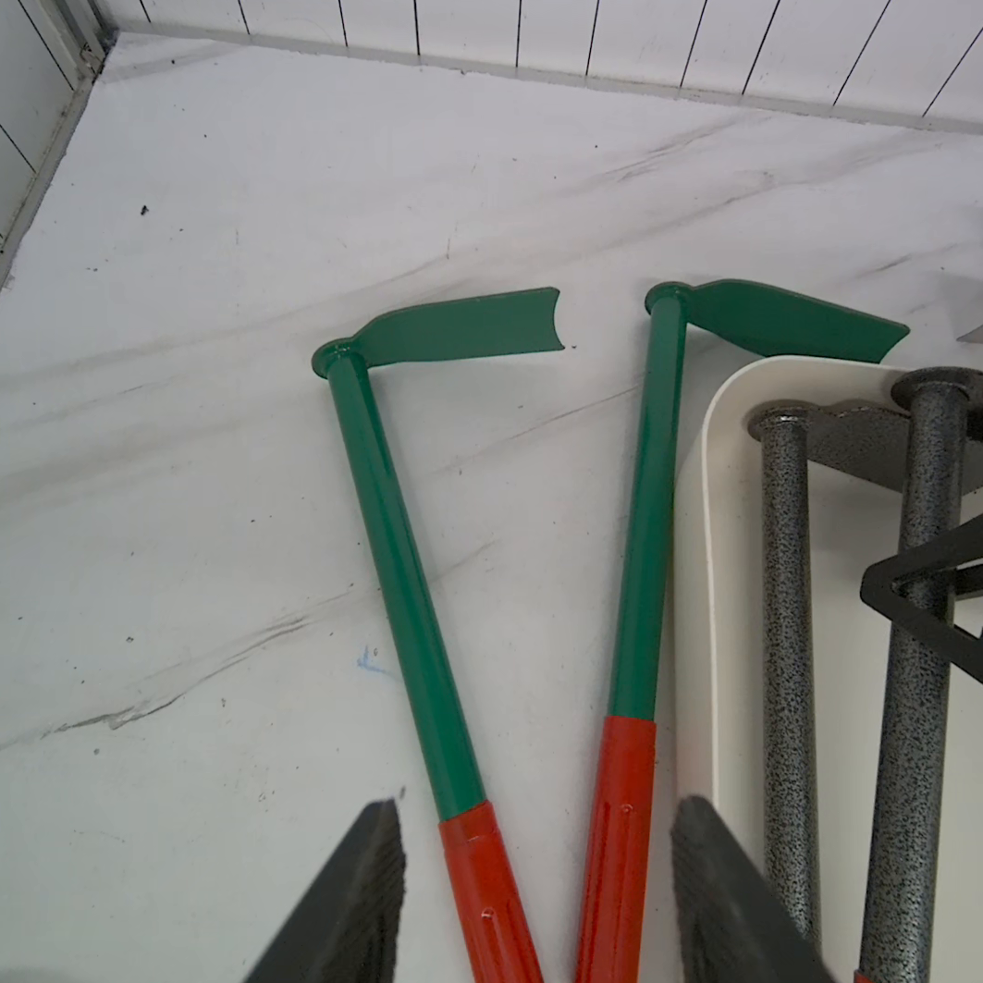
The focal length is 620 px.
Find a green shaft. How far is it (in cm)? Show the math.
Position in the image: (456, 780)
Edge pixels: (340, 352), (464, 811)
Size in the image = sqrt((464 - 340)^2 + (811 - 352)^2) = 475 px
Real size: about 22.0 cm
Distance from the camera = focal length * real size / size in the image = 620 * 22.0 / 475 = 28.7 cm
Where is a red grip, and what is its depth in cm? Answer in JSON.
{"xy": [609, 938], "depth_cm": 25.1}
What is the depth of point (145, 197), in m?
0.40
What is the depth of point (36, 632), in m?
0.29
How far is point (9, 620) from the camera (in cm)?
29.3
